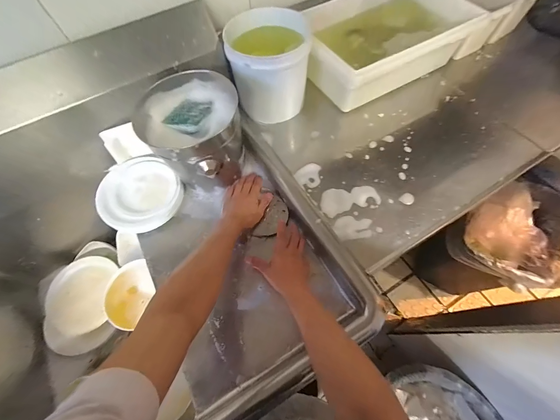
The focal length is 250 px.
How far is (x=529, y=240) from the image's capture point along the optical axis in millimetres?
899

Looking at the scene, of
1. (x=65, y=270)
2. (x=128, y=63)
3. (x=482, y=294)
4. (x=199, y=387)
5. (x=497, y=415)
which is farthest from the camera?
(x=482, y=294)

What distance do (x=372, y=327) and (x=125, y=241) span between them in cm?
78.5

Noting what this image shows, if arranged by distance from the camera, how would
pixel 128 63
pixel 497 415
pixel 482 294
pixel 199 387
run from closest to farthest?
pixel 199 387 → pixel 128 63 → pixel 497 415 → pixel 482 294

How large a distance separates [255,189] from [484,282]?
109.3cm

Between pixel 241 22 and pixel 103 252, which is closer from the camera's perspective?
pixel 241 22

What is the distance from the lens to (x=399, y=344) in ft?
3.590

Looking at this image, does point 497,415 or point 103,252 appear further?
point 103,252

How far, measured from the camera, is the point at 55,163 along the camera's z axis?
25.08 inches

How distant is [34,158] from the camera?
583 mm

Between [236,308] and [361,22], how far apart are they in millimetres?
833

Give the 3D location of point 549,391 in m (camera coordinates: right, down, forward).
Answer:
(0.666, 0.449, 0.628)

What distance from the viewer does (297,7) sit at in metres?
0.614

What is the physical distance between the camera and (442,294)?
121.3 centimetres

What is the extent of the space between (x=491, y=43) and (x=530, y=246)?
2.270 ft

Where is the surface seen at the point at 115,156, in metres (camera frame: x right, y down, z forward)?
(-0.411, -0.133, 0.633)

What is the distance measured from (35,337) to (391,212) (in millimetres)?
1075

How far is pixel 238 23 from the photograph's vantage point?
0.565m

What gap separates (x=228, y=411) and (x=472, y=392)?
2.355 feet

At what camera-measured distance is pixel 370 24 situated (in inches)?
28.49

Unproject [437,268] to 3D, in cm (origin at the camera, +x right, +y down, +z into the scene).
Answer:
(74.0, 27.5, 118.7)

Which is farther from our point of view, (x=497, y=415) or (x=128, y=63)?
(x=497, y=415)

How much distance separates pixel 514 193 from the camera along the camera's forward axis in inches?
34.93
